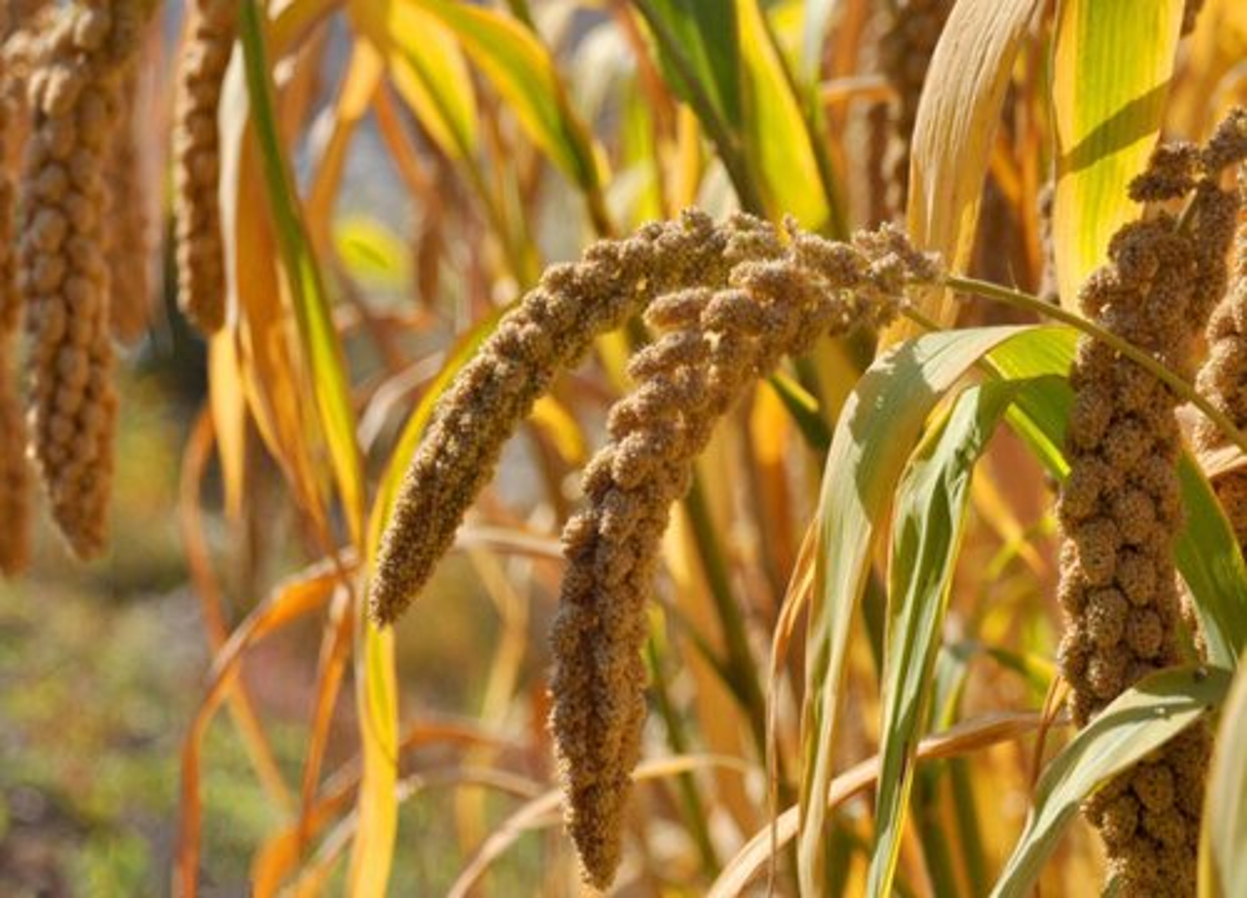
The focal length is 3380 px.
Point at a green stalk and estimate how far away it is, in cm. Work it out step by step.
Location: (682, 749)
Opposite edges: (652, 632), (712, 871)
Size in the image = sqrt((712 - 652)^2 + (871 - 632)^2) = 246 px
Real size: about 9.4 cm
Distance from the camera = focal length * real size / size in the image = 3380 * 9.4 / 246 = 129.2 cm
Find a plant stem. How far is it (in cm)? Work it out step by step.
Location: (727, 612)
Opposite edges: (694, 475), (764, 754)
Size in the image = sqrt((764 - 694)^2 + (754 - 475)^2) = 288 px
Real size: about 10.1 cm
Distance from the camera = focal length * real size / size in the image = 3380 * 10.1 / 288 = 118.5 cm
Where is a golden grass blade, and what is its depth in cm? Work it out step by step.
Location: (260, 310)
Opposite edges: (230, 71), (315, 520)
Size in the image = sqrt((315 - 230)^2 + (520 - 71)^2) = 457 px
Real size: about 14.8 cm
Distance from the camera = focal length * real size / size in the image = 3380 * 14.8 / 457 = 109.5 cm
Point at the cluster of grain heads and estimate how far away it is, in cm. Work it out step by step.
Location: (662, 475)
Opposite edges: (577, 849), (796, 235)
Size in the image = sqrt((796 - 577)^2 + (849 - 235)^2) = 652 px
Real size: about 14.9 cm
Distance from the camera = focal length * real size / size in the image = 3380 * 14.9 / 652 = 77.2 cm
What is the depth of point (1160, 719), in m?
0.783
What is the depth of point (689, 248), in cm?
79.6
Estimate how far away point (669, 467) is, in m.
0.772
